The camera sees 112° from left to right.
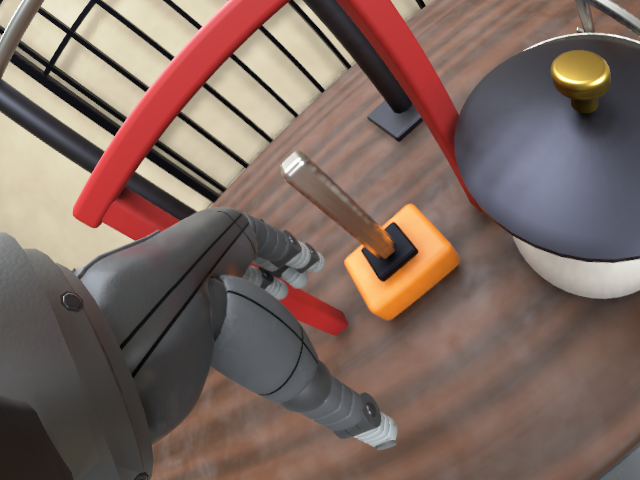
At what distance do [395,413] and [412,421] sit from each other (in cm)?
1.9

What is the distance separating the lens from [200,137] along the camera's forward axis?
5.468ft

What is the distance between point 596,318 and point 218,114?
1.789 metres

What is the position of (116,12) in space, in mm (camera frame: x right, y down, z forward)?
(-919, -1028, 1015)

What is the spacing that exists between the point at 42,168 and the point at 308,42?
66.46 inches

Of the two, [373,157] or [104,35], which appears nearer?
[373,157]

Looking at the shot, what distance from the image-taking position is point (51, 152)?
53.56 inches

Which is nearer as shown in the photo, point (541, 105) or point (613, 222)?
point (613, 222)

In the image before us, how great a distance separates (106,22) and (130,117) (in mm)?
1656

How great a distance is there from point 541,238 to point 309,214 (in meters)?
0.384

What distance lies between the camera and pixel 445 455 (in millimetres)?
221

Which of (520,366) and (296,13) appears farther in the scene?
(296,13)

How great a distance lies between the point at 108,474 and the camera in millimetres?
28

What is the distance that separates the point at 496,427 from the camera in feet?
0.682

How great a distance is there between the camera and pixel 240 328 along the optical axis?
0.073 metres

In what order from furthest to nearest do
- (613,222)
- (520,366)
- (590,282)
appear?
(520,366) > (590,282) > (613,222)

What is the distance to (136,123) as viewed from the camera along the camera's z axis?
0.156 m

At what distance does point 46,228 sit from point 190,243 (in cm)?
231.8

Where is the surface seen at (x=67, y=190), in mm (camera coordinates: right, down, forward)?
(-1513, -297, 1529)

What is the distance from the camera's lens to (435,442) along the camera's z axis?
23.3 cm

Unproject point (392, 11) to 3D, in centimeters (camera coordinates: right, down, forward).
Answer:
(4.4, -13.9, 16.2)

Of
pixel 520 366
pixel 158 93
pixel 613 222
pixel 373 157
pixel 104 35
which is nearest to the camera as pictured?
pixel 613 222

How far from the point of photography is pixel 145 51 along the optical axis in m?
1.272
